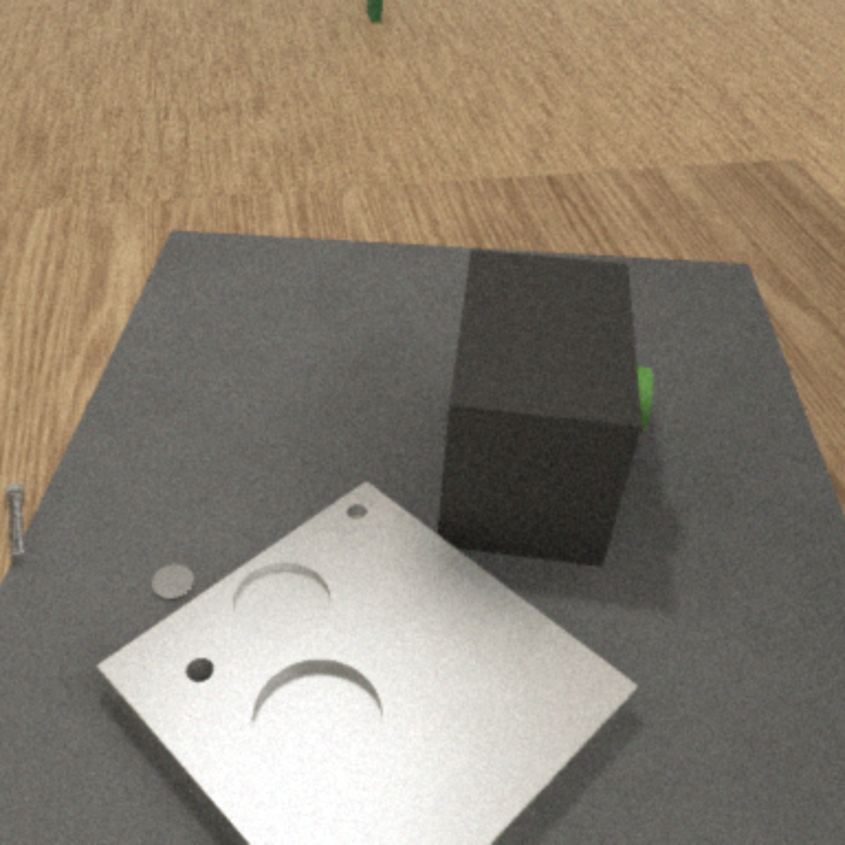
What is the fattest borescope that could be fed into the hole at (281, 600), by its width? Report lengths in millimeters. 40 mm.
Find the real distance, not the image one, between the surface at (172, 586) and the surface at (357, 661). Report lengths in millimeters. 95 mm.
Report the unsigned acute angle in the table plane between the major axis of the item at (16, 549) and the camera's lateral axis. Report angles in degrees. 71 degrees.
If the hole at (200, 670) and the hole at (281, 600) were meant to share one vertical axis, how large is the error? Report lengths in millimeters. 44 mm.
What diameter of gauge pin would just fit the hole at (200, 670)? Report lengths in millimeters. 11 mm.
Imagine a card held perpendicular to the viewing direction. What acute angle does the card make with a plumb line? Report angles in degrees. 42 degrees.
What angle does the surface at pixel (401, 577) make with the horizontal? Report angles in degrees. 0 degrees.
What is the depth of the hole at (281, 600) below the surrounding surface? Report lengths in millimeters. 5 mm.
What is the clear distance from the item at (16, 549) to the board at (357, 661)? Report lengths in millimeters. 80 mm.
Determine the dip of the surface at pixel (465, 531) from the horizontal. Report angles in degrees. 90 degrees.
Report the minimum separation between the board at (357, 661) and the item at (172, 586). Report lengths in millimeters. 15 mm.
